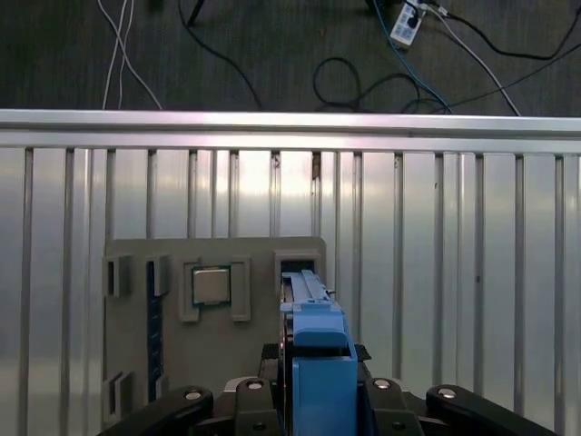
Does pixel (106, 84) fall at a range of less than 79 inches from the camera? Write 1 for yes and 0 for no. 1
Could you estimate how far pixel (543, 256) is from the camera (inches)? A rough figure will do. 14
Estimate the distance from the camera to the square processor chip at (211, 286). [inches] A rough figure will do. 13
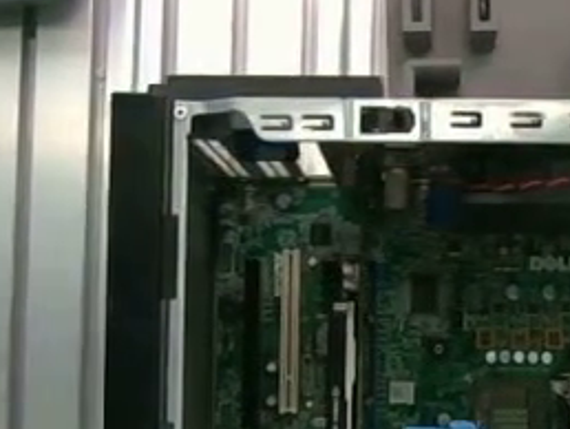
Does the motherboard at (469, 363) fall at a range of less than 8 inches from the camera? Write 1 for yes and 0 for no. 0
Could you estimate how far pixel (522, 317) is from the camera (inches)? A rough figure will do. 18
Estimate the distance from the camera to pixel (149, 160). [inches] A rough figure will do. 13
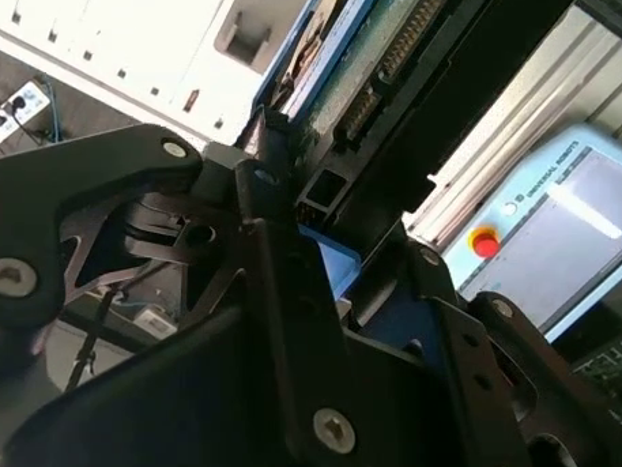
Does pixel (26, 206) fall at a range of less than 4 inches from the camera? Write 1 for yes and 0 for no. 1
Could you estimate how far pixel (584, 290) is from the camera (inches)? A rough figure will do. 29
Estimate the distance from the camera to pixel (561, 428). [inches] A rough figure will do. 4
